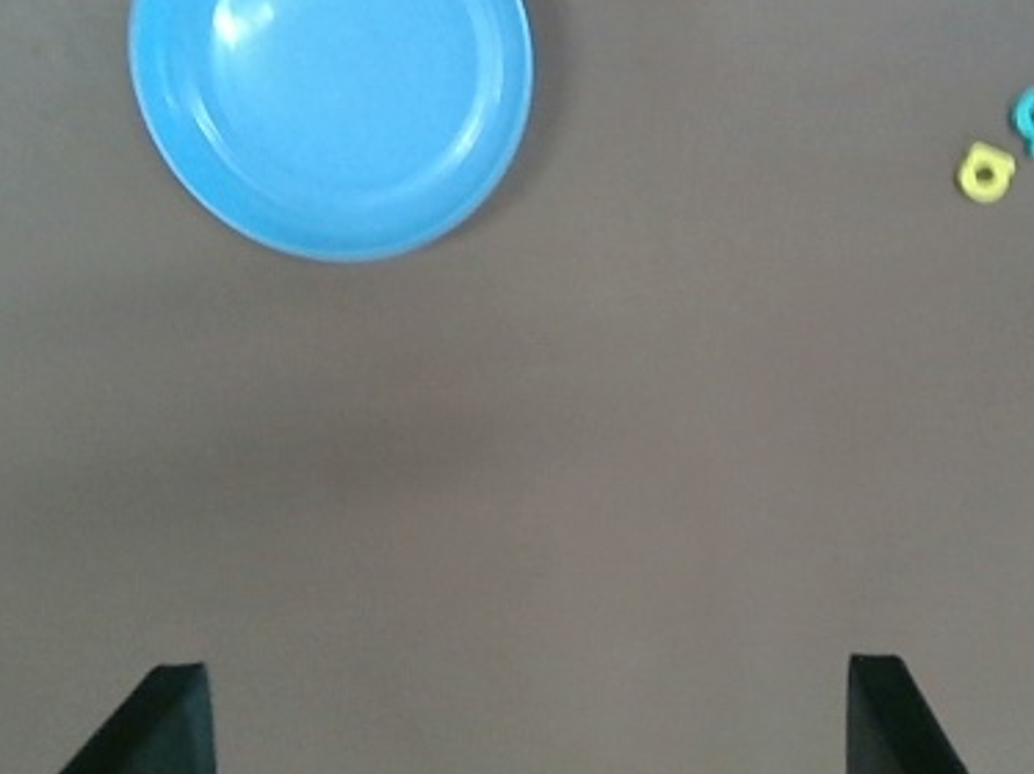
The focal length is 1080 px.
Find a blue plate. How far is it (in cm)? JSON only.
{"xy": [330, 51], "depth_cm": 53.9}
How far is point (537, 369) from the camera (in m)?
0.58
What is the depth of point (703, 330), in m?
0.58
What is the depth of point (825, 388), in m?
0.59
